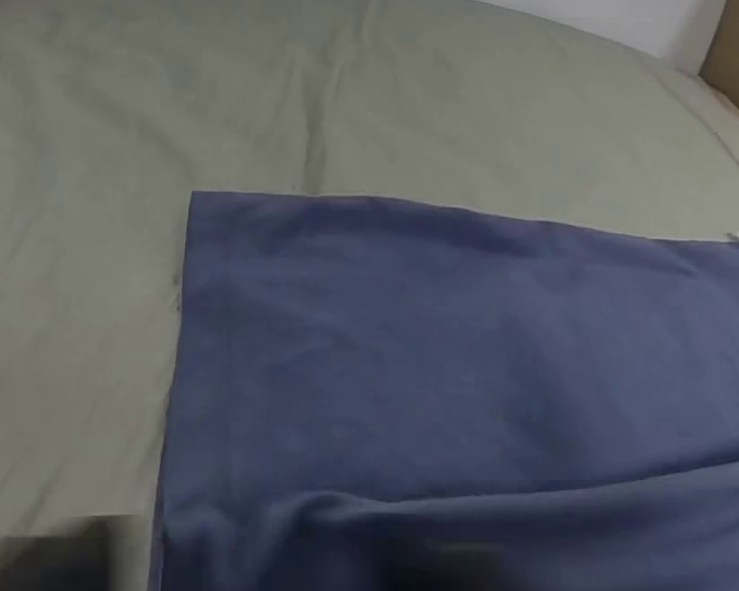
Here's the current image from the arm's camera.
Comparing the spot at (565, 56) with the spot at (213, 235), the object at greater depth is the spot at (565, 56).
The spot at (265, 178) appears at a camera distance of 270 millimetres.
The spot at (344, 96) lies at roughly 370 millimetres from the camera.
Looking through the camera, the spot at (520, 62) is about 551 millimetres away.
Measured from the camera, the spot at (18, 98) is 296 millimetres away.
